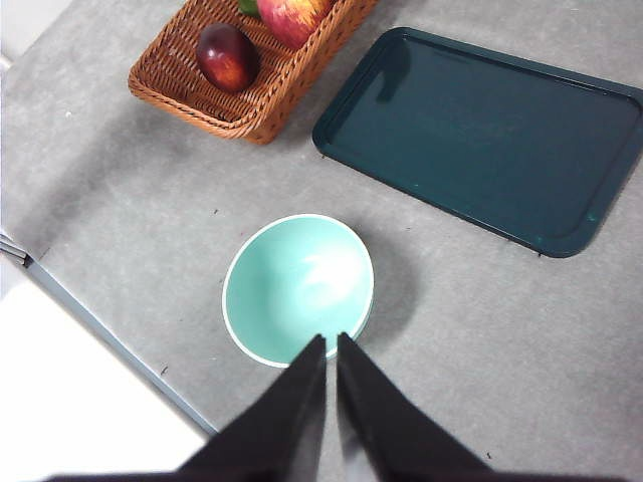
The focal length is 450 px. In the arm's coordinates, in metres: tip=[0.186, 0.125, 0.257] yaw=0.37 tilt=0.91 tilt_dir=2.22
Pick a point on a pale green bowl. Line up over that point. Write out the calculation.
Pale green bowl: pixel (299, 278)
Spot straight below the gripper: (438, 433)
Error right in the image: about -0.106 m
Error up in the image: about 0.128 m
Image right, in the arm's axes = (cos(yaw), sin(yaw)) = (cos(0.37), sin(0.37)) = (0.932, 0.362)
Image up, in the arm's axes = (-sin(yaw), cos(yaw)) = (-0.362, 0.932)
Move = error right * image right + error up * image up = -0.106 * (0.932, 0.362) + 0.128 * (-0.362, 0.932) = (-0.145, 0.081) m
New position = tip + move = (0.186, 0.125) + (-0.145, 0.081) = (0.041, 0.206) m
Distance to move = sqrt((-0.145)^2 + 0.081^2) = 0.166 m
Lined up before moving (within 0.02 m)? 0.166 >= 0.02, so no
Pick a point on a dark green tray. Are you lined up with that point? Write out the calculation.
Dark green tray: pixel (520, 146)
Spot straight below the gripper: (438, 433)
Error right in the image: about 0.094 m
Error up in the image: about 0.222 m
Image right, in the arm's axes = (cos(yaw), sin(yaw)) = (cos(0.37), sin(0.37)) = (0.932, 0.362)
Image up, in the arm's axes = (-sin(yaw), cos(yaw)) = (-0.362, 0.932)
Move = error right * image right + error up * image up = 0.094 * (0.932, 0.362) + 0.222 * (-0.362, 0.932) = (0.007, 0.241) m
New position = tip + move = (0.186, 0.125) + (0.007, 0.241) = (0.193, 0.366) m
Distance to move = sqrt(0.007^2 + 0.241^2) = 0.241 m
Lined up (within 0.02 m)? 0.241 >= 0.02, so no
